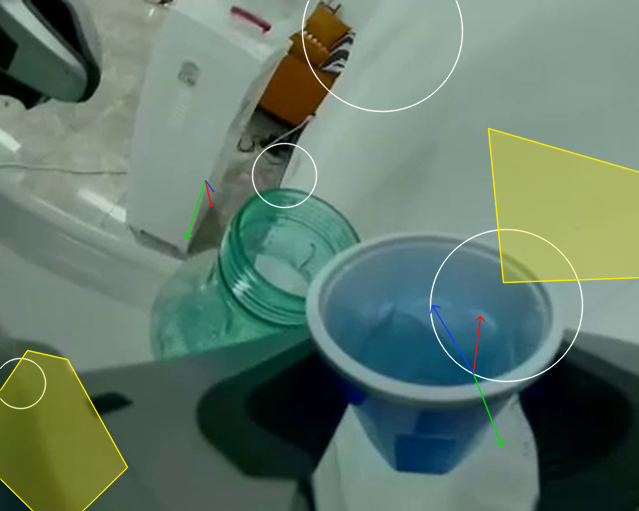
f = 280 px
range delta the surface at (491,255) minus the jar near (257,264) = -5.1 centimetres
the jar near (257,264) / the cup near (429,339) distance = 8.0 centimetres
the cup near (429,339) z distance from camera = 10.3 centimetres
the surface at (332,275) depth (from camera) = 9.7 centimetres
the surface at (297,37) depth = 142.8 centimetres
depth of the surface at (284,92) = 170.4 centimetres
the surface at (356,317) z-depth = 10.6 centimetres
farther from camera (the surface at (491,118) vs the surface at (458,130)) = the surface at (458,130)
